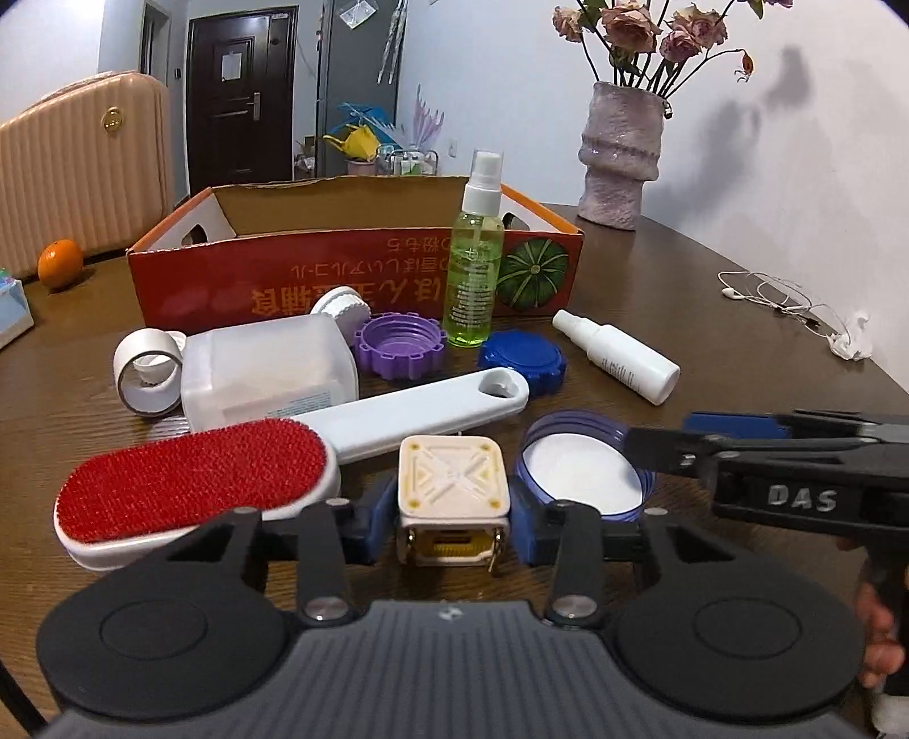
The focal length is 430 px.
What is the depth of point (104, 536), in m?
0.109
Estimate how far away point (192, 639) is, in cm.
4.3
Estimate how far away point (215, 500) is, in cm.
13.3
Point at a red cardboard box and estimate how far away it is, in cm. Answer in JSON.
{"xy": [241, 252], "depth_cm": 24.0}
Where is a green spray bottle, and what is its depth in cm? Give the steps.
Location: (478, 235)
Endpoints: (449, 245), (501, 253)
Apparent size = √((501 − 449)² + (253 − 245)²) = 53 px
Real size ≈ 3.2 cm
Depth = focal length × real size ÷ apparent size = 430 × 3.2 ÷ 53 = 26.0 cm
